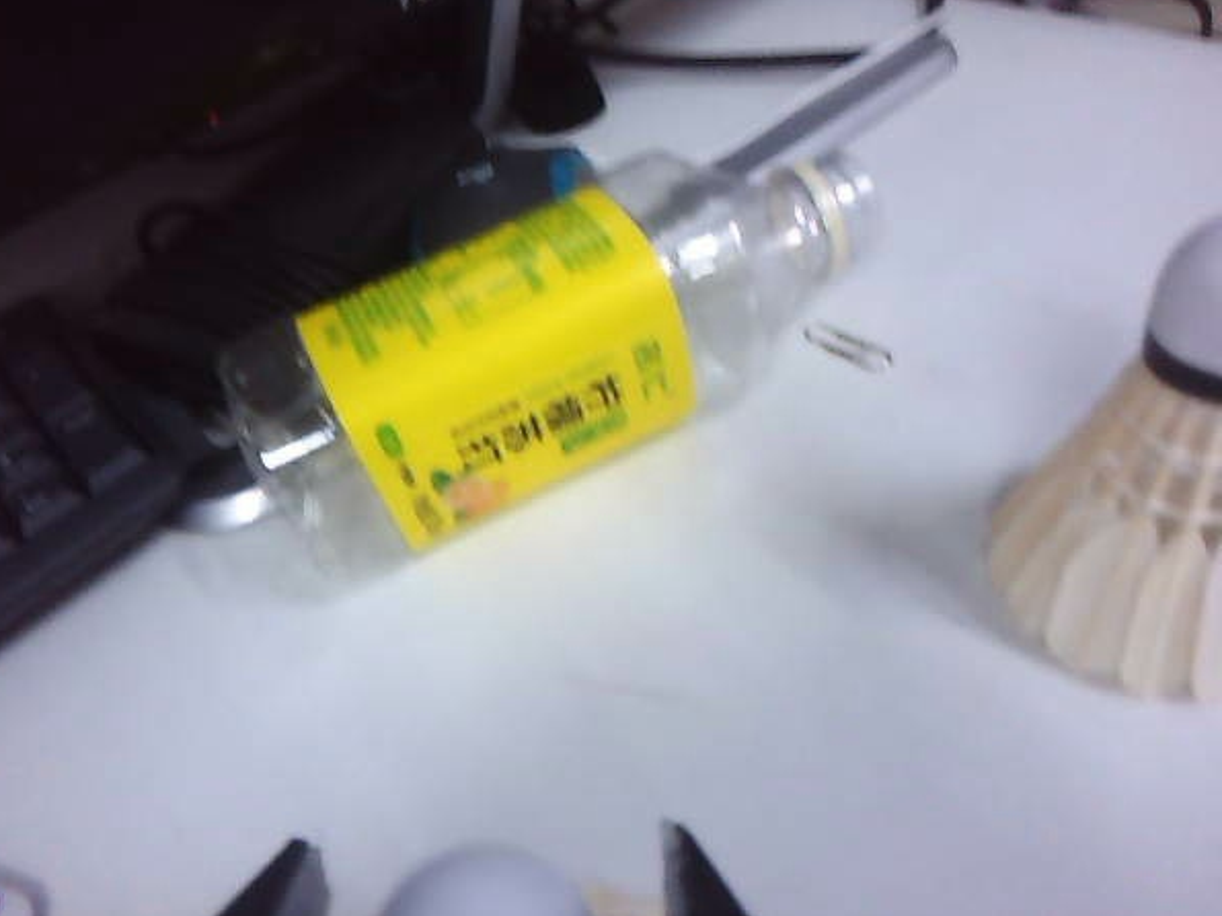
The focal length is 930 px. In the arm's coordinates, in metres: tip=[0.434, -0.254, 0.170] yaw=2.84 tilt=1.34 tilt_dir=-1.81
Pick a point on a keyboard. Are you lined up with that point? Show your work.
Keyboard: at (11, 506)
Spot straight below the gripper: below the picture
Offset right in the picture ~ -0.160 m
Offset up in the picture ~ 0.133 m
Picture right, in the arm's axes = (cos(yaw), sin(yaw)) = (cos(2.84), sin(2.84)) = (-0.955, 0.297)
Picture up, in the arm's axes = (-sin(yaw), cos(yaw)) = (-0.297, -0.955)
Move = offset right * picture right + offset up * picture up = -0.160 * (-0.955, 0.297) + 0.133 * (-0.297, -0.955) = (0.113, -0.175) m
New position = tip + move = (0.434, -0.254) + (0.113, -0.175) = (0.547, -0.429) m
Distance to move = sqrt(0.113**2 + (-0.175)**2) = 0.208 m
Lined up (within 0.02 m)? 0.208 >= 0.02, so no
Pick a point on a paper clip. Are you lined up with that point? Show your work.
Paper clip: at (851, 350)
Spot straight below the gripper: below the picture
Offset right in the picture ~ 0.067 m
Offset up in the picture ~ 0.177 m
Picture right, in the arm's axes = (cos(yaw), sin(yaw)) = (cos(2.84), sin(2.84)) = (-0.955, 0.297)
Picture up, in the arm's axes = (-sin(yaw), cos(yaw)) = (-0.297, -0.955)
Move = offset right * picture right + offset up * picture up = 0.067 * (-0.955, 0.297) + 0.177 * (-0.297, -0.955) = (-0.117, -0.149) m
New position = tip + move = (0.434, -0.254) + (-0.117, -0.149) = (0.317, -0.403) m
Distance to move = sqrt((-0.117)**2 + (-0.149)**2) = 0.189 m
Lined up (within 0.02 m)? 0.189 >= 0.02, so no
